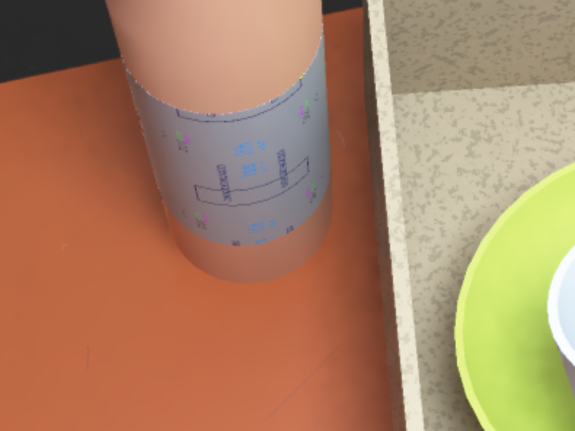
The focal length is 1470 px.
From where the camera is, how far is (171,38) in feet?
1.610

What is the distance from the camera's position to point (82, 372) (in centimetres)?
64.6

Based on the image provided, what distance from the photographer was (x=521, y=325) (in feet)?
1.929

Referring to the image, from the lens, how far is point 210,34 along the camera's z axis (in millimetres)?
487

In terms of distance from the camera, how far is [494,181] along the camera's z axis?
673mm

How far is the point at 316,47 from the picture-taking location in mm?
533

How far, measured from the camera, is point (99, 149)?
2.280 feet

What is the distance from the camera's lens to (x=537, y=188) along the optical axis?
58.6cm

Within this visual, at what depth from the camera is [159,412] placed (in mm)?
635

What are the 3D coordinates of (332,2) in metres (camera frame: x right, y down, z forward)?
(0.031, -0.147, 1.007)

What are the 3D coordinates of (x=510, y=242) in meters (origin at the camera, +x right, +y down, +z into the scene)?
(0.090, 0.011, 0.588)
